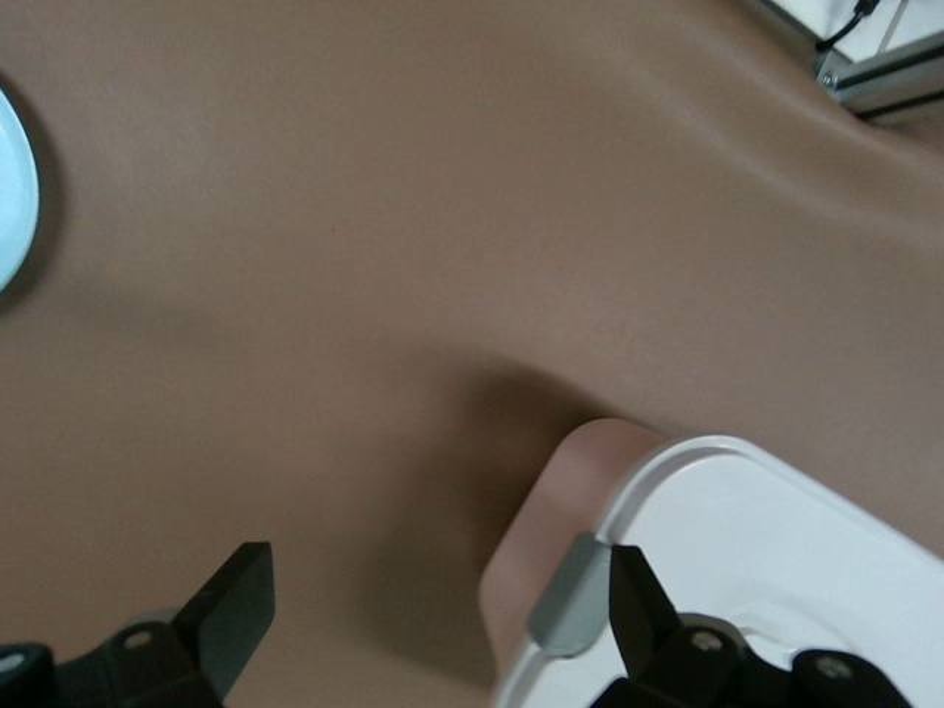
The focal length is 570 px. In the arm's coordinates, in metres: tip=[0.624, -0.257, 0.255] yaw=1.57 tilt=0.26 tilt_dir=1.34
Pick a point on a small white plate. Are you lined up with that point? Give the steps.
Small white plate: pixel (18, 242)
Spot straight below the gripper: (373, 397)
Error right in the image ≈ -0.202 m
Error up in the image ≈ 0.110 m
Image right, in the arm's axes = (cos(yaw), sin(yaw)) = (cos(1.57), sin(1.57)) = (0.001, 1.000)
Image up, in the arm's axes = (-sin(yaw), cos(yaw)) = (-1.000, 0.001)
Move = error right × image right + error up × image up = -0.202 × (0.001, 1.000) + 0.110 × (-1.000, 0.001) = (-0.110, -0.202) m
Goal = tip + move = (0.624, -0.257) + (-0.110, -0.202) = (0.514, -0.459) m
Distance to move = √((-0.110)² + (-0.202)²) = 0.230 m
Lined up (within 0.02 m)? 0.230 ≥ 0.02, so no
